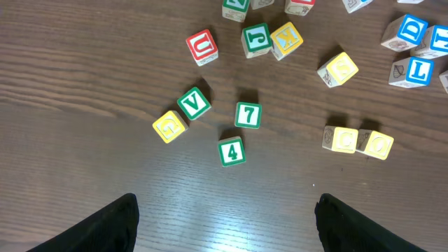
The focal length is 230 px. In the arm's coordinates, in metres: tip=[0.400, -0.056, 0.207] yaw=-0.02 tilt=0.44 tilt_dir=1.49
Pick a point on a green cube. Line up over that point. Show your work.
Green cube: pixel (193, 103)
Where the gripper would land: (220, 151)
Offset right in the image ≈ -0.033 m
Offset up in the image ≈ 0.056 m
Image right, in the arm's axes = (cos(yaw), sin(yaw)) = (cos(-0.02), sin(-0.02)) = (1.000, -0.020)
Image up, in the arm's axes = (-sin(yaw), cos(yaw)) = (0.020, 1.000)
Move = offset right × image right + offset up × image up = -0.033 × (1.000, -0.020) + 0.056 × (0.020, 1.000) = (-0.032, 0.057) m
Goal = tip + move = (0.400, -0.056) + (-0.032, 0.057) = (0.368, 0.001) m
Length of the move = √((-0.032)² + 0.057²) = 0.065 m
Already lined up (within 0.02 m)? 0.065 ≥ 0.02, so no
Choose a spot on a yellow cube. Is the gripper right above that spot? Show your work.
Yellow cube: pixel (170, 126)
Where the gripper would land: (220, 151)
Offset right in the image ≈ -0.062 m
Offset up in the image ≈ 0.029 m
Image right, in the arm's axes = (cos(yaw), sin(yaw)) = (cos(-0.02), sin(-0.02)) = (1.000, -0.020)
Image up, in the arm's axes = (-sin(yaw), cos(yaw)) = (0.020, 1.000)
Move = offset right × image right + offset up × image up = -0.062 × (1.000, -0.020) + 0.029 × (0.020, 1.000) = (-0.061, 0.030) m
Goal = tip + move = (0.400, -0.056) + (-0.061, 0.030) = (0.339, -0.026) m
Length of the move = √((-0.061)² + 0.030²) = 0.068 m
Lined up (within 0.02 m)? 0.068 ≥ 0.02, so no
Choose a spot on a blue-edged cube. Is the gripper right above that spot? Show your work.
Blue-edged cube: pixel (411, 72)
Where the gripper would land: (220, 151)
Offset right in the image ≈ 0.232 m
Offset up in the image ≈ 0.099 m
Image right, in the arm's axes = (cos(yaw), sin(yaw)) = (cos(-0.02), sin(-0.02)) = (1.000, -0.020)
Image up, in the arm's axes = (-sin(yaw), cos(yaw)) = (0.020, 1.000)
Move = offset right × image right + offset up × image up = 0.232 × (1.000, -0.020) + 0.099 × (0.020, 1.000) = (0.234, 0.094) m
Goal = tip + move = (0.400, -0.056) + (0.234, 0.094) = (0.634, 0.038) m
Length of the move = √(0.234² + 0.094²) = 0.252 m
Lined up (within 0.02 m)? 0.252 ≥ 0.02, so no
